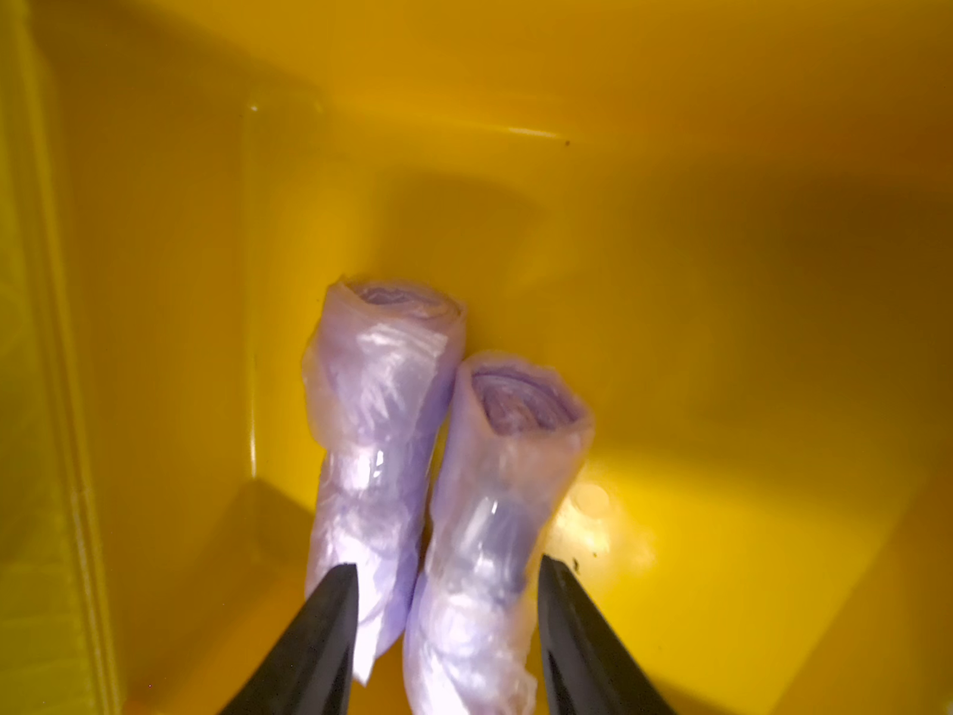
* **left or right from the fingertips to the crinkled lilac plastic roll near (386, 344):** Left
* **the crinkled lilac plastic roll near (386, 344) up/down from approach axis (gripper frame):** Up by 51 mm
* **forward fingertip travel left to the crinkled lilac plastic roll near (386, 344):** 17 mm
